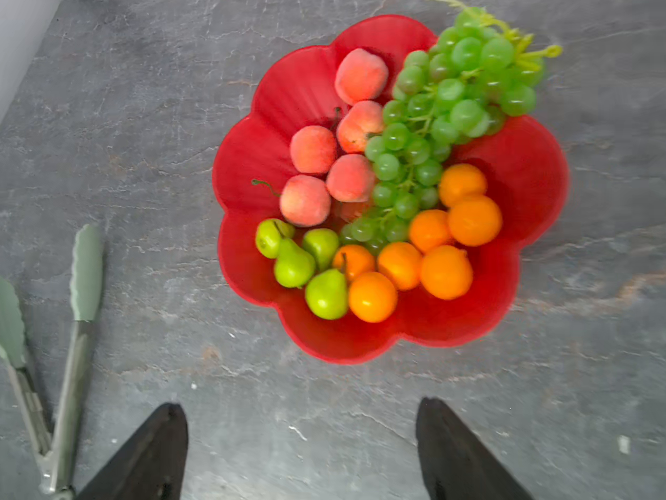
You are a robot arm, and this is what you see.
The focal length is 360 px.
**Question:** need width of the green pear located at (295, 262)
(a) 0.060 m (b) 0.029 m
**Answer:** b

**Question:** What's the distance to the red scalloped fruit bowl from the camera position?
(a) 0.508 m (b) 0.241 m
**Answer:** b

